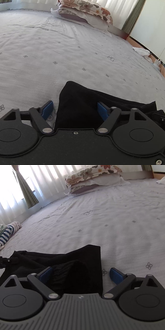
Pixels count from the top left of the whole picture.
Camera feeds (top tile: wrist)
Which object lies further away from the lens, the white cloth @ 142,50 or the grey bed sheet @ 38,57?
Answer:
The white cloth.
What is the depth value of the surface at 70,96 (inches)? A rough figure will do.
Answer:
6 in.
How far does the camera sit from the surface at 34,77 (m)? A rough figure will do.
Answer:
0.19 m.
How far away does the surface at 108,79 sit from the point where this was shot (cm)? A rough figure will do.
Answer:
30 cm.
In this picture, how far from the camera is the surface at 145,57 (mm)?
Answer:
1013 mm.
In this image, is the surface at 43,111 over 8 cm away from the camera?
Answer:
Yes.
